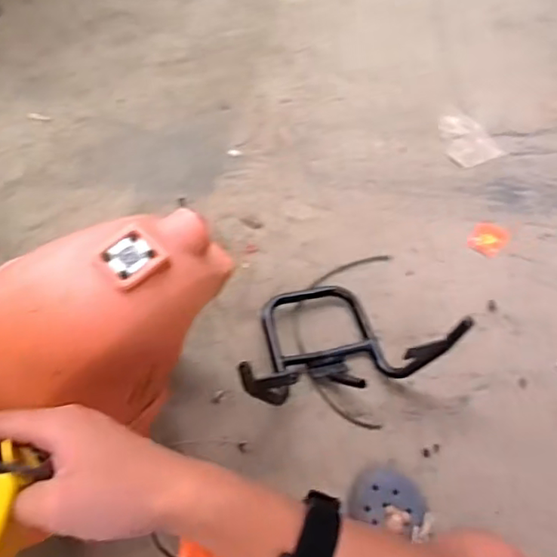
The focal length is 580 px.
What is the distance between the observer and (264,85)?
4.114 feet

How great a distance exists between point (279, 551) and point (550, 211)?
0.960m

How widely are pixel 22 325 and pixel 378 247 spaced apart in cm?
67.5

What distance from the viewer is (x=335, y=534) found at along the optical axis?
0.319m

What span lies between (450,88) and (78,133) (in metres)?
0.795

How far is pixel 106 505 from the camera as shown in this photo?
31.3 cm

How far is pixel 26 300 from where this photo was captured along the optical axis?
54.3 cm

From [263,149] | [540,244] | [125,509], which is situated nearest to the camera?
[125,509]

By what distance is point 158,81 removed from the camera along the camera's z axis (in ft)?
4.213

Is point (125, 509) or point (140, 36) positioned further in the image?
point (140, 36)

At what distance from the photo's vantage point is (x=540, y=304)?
0.998m

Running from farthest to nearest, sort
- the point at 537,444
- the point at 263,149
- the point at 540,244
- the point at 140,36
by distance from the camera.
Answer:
the point at 140,36 → the point at 263,149 → the point at 540,244 → the point at 537,444

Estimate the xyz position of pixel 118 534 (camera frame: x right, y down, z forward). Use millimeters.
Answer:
(-86, 137, 313)

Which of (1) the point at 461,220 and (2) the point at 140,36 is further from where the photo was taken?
(2) the point at 140,36

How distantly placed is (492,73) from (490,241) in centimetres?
46.1

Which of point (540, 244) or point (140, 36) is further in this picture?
point (140, 36)

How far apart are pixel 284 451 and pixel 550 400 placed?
16.55 inches

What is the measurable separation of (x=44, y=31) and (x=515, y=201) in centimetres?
110.4

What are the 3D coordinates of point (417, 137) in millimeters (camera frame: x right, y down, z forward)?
(284, -287, 1194)

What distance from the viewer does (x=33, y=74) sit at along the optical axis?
1.274 m

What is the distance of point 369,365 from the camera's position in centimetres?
91.6

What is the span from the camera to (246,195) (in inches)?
43.32

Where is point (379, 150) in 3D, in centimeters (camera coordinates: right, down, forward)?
(20.3, -25.8, 117.7)
